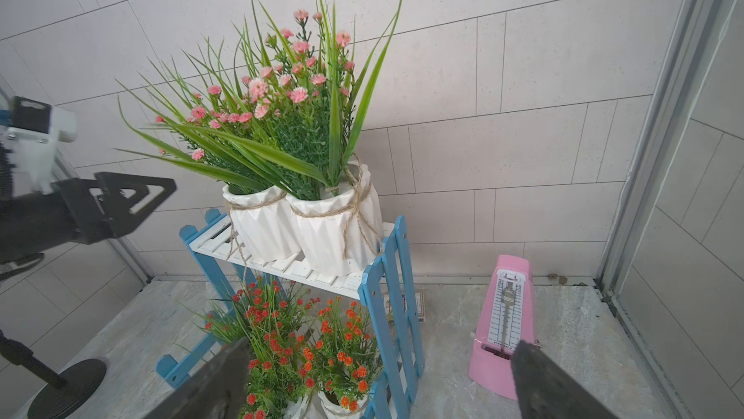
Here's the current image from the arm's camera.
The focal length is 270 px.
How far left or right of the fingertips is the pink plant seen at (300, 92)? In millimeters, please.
54 millimeters to the left

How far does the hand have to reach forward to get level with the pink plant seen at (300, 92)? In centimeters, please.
12.3 centimeters

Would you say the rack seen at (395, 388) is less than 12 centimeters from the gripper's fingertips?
no

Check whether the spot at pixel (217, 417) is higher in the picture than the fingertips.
no

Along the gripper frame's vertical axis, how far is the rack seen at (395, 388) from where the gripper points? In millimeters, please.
252 millimeters down

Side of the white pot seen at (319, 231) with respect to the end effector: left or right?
left

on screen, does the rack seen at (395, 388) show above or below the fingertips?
below

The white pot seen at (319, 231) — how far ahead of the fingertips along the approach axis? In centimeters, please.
15.3 centimeters

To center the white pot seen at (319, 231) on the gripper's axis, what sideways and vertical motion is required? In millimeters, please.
60 millimeters to the left, 56 millimeters down

